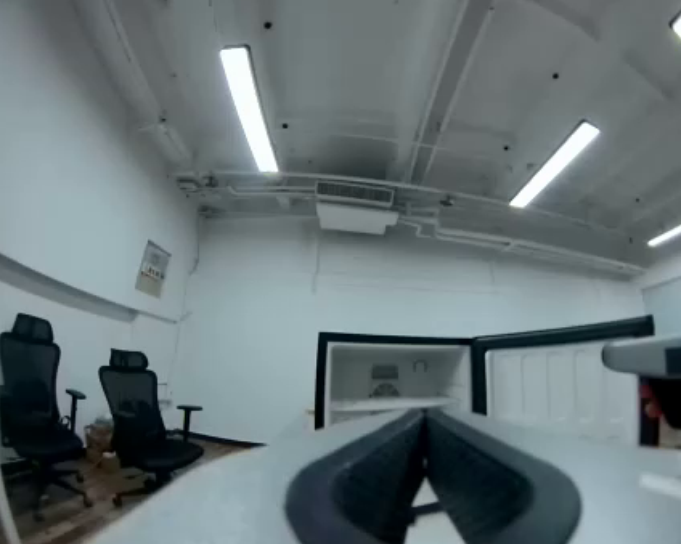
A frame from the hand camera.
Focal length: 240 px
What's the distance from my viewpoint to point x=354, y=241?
3359 millimetres
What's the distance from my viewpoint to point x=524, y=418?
371 millimetres
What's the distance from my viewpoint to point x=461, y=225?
3008 millimetres
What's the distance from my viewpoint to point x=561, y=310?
2829 millimetres
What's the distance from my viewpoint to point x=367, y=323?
3012 millimetres
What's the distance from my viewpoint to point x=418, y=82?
1751 millimetres
